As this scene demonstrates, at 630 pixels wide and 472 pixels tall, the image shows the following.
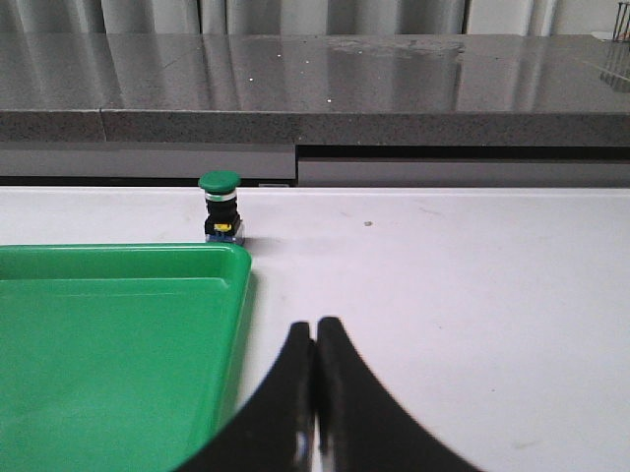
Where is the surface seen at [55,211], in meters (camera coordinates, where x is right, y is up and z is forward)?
(-0.290, 0.014, 0.553)

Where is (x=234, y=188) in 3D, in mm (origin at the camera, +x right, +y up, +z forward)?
(-71, 33, 446)

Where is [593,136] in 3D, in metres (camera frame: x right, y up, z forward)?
(0.321, 0.101, 0.558)

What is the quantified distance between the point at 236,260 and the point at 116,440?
171mm

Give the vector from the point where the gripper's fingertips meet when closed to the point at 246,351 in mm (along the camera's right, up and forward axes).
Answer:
(-51, -61, 240)

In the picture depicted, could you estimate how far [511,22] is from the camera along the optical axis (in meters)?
1.096

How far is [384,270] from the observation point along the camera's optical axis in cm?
44.9

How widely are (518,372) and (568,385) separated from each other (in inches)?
1.25

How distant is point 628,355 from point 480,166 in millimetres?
297

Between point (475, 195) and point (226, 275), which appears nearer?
point (226, 275)

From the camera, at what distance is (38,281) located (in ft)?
1.414

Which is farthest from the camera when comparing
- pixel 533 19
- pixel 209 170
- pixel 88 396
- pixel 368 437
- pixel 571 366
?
pixel 533 19

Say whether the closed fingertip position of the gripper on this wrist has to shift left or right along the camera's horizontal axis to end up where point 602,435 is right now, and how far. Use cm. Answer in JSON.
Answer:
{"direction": "right", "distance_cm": 17.4}

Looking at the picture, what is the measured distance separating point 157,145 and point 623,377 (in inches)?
20.37

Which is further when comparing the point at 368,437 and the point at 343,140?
the point at 343,140

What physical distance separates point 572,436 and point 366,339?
143 millimetres

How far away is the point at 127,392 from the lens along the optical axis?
12.66 inches

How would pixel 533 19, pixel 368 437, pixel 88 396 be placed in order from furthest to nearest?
pixel 533 19, pixel 88 396, pixel 368 437

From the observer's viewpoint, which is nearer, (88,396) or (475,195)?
(88,396)

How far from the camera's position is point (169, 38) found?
101.9 cm

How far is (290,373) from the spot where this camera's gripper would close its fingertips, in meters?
0.030

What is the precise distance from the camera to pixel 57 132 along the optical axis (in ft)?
1.884

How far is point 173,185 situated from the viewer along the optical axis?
24.52 inches

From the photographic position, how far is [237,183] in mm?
445

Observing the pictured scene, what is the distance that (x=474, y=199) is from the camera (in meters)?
0.578

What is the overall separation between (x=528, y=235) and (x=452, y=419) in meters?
0.265

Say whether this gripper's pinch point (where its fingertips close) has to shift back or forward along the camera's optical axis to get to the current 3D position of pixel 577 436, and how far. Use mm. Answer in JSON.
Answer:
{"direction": "forward", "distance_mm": 179}
